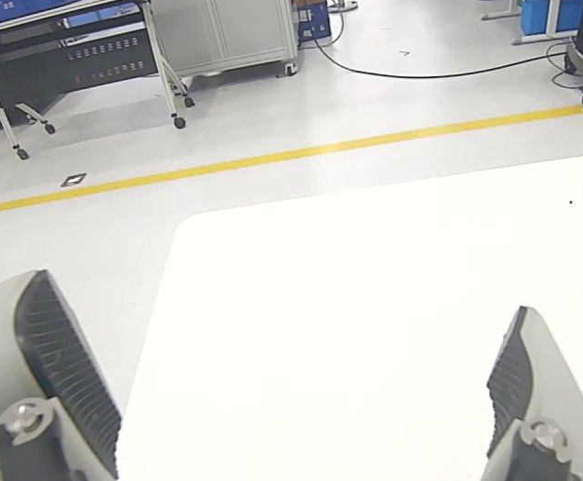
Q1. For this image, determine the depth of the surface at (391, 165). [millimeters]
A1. 1981 millimeters

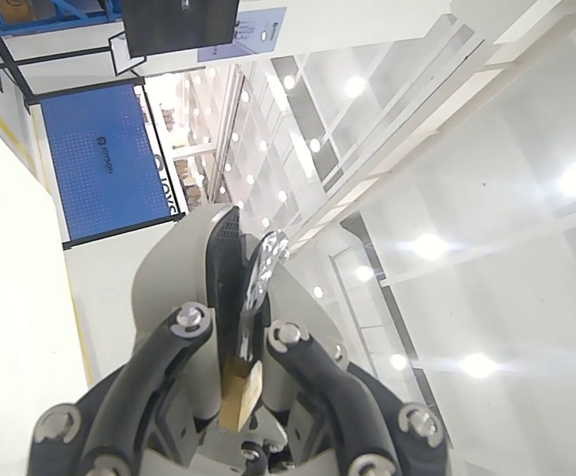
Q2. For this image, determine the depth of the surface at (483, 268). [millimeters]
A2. 4703 millimeters

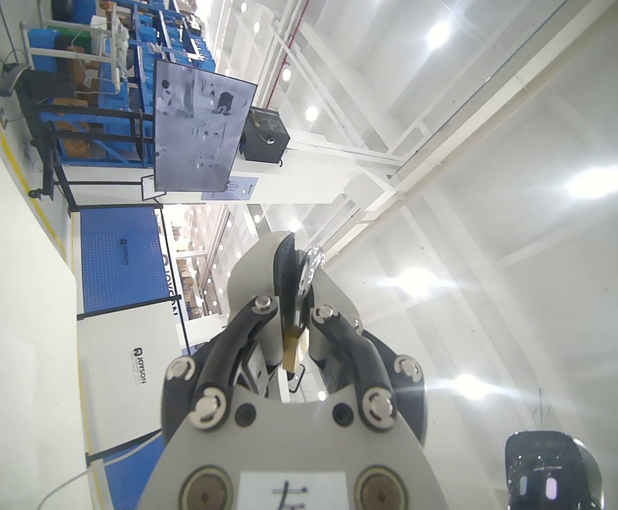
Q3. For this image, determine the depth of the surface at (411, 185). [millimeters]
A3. 3242 millimeters

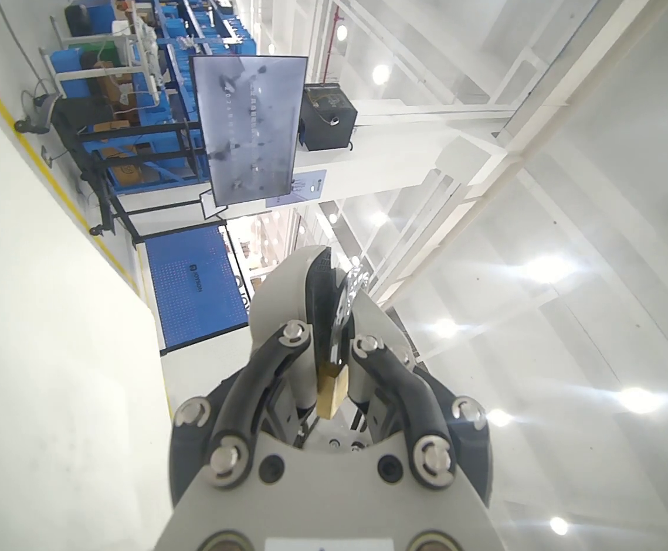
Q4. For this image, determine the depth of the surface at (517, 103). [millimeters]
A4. 2773 millimeters

